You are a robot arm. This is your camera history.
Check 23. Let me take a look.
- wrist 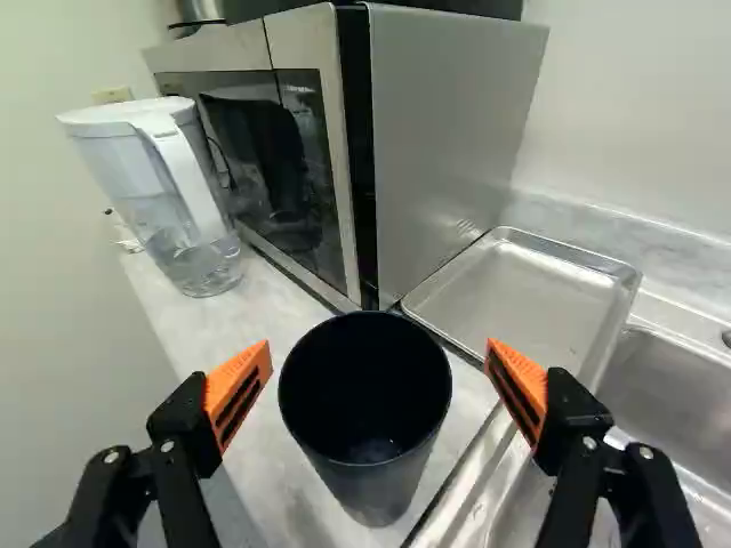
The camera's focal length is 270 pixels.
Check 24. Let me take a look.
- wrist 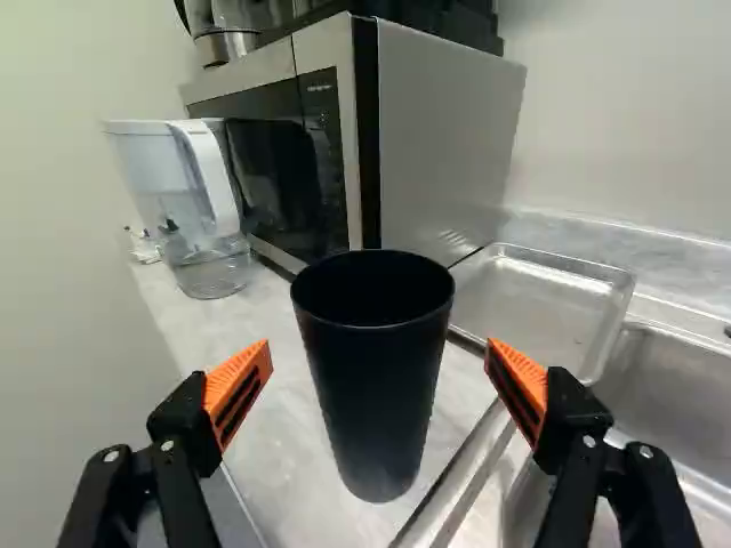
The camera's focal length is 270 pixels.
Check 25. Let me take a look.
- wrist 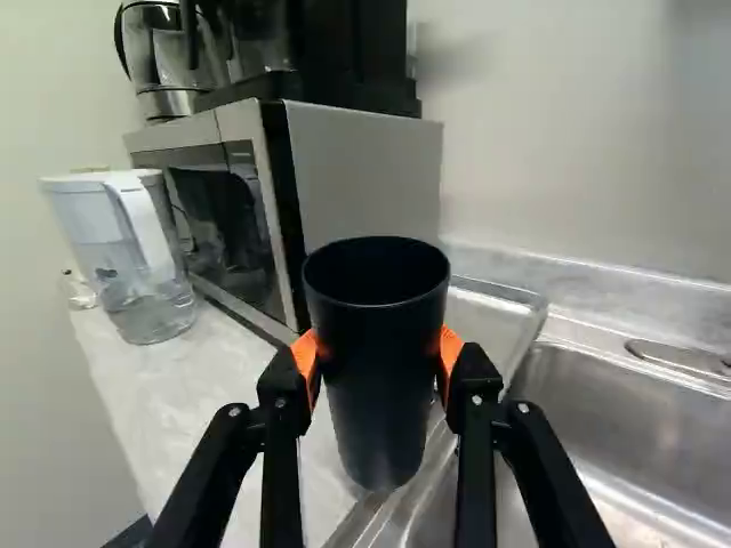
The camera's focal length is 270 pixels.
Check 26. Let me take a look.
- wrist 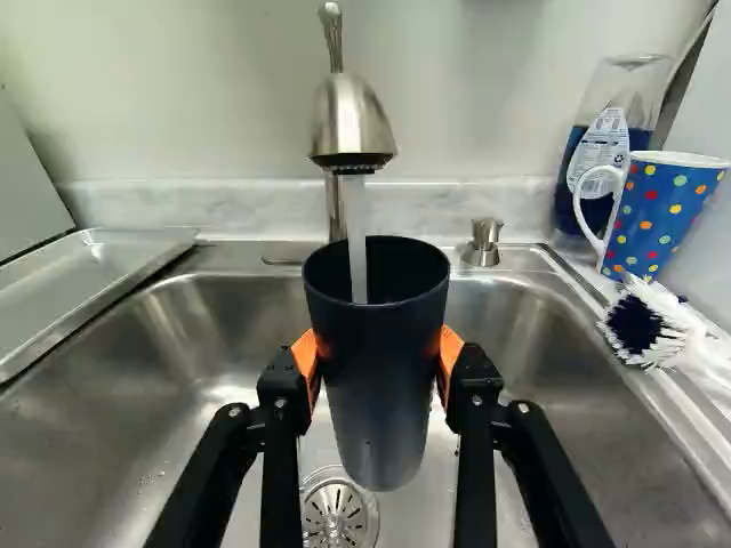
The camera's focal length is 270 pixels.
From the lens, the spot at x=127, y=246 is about 0.464 meters away.
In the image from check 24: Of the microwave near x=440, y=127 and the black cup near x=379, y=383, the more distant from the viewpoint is the microwave.
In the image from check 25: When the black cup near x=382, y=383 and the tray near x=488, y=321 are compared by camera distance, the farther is the tray.
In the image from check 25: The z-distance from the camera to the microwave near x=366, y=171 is 0.370 meters.
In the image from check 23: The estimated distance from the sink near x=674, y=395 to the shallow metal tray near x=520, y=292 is 0.244 meters.
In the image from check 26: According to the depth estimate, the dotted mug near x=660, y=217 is 0.280 meters from the camera.
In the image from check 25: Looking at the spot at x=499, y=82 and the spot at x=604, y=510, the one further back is the spot at x=499, y=82.
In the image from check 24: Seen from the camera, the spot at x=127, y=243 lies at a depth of 0.620 meters.
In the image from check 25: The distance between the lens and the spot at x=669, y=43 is 0.339 meters.
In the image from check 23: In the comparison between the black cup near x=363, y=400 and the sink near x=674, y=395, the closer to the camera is the black cup.
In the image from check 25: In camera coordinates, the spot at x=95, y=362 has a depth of 0.412 meters.
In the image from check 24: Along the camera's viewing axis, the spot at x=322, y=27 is 0.226 meters out.
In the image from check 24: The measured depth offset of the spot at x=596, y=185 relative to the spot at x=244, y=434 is 0.216 meters.
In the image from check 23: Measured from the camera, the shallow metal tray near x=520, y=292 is 0.432 meters away.
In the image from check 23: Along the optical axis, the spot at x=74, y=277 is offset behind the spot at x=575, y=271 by 0.135 meters.
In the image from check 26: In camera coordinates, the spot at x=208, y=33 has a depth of 0.357 meters.
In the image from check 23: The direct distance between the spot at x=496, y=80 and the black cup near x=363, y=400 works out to 0.377 meters.
